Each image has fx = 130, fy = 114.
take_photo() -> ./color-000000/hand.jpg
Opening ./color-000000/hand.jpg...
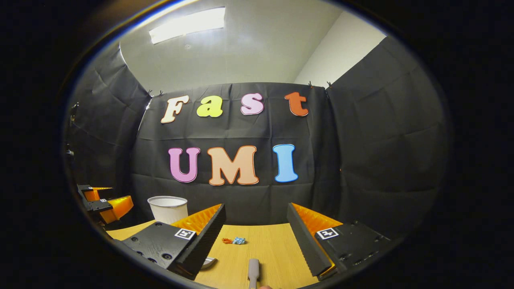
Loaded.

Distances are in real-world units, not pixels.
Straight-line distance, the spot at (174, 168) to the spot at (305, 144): 4.8 feet.
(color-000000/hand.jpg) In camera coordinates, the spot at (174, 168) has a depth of 3.9 feet.
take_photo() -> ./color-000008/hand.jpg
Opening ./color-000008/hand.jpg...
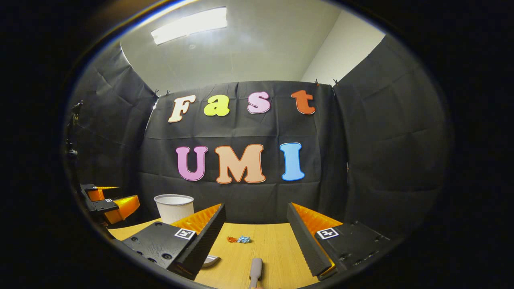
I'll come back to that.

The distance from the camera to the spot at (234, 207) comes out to 3.6 feet.
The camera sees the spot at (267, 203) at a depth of 3.6 feet.
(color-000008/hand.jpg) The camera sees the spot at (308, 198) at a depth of 3.6 feet.
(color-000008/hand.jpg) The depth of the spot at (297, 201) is 3.6 feet.
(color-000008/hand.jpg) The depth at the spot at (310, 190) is 3.7 feet.
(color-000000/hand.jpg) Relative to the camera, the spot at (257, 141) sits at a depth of 4.3 feet.
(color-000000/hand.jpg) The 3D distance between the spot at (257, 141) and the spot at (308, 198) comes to 2.8 feet.
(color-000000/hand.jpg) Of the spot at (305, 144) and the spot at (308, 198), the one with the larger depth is the spot at (305, 144).
